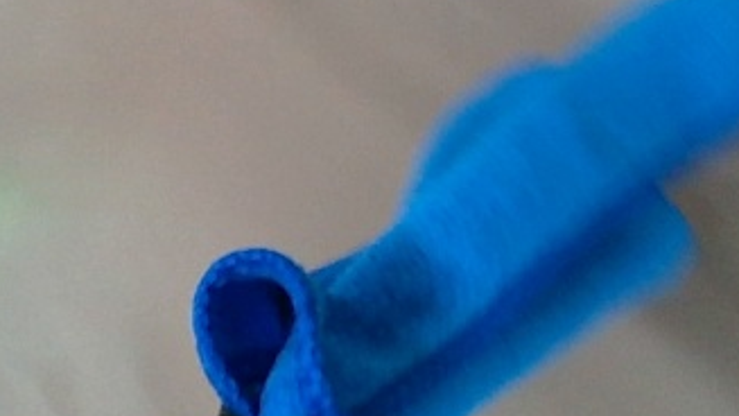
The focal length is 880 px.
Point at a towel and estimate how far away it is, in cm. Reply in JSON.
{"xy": [536, 227], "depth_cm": 18.9}
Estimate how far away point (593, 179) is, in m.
0.214
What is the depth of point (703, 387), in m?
0.492
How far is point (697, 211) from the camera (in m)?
0.490
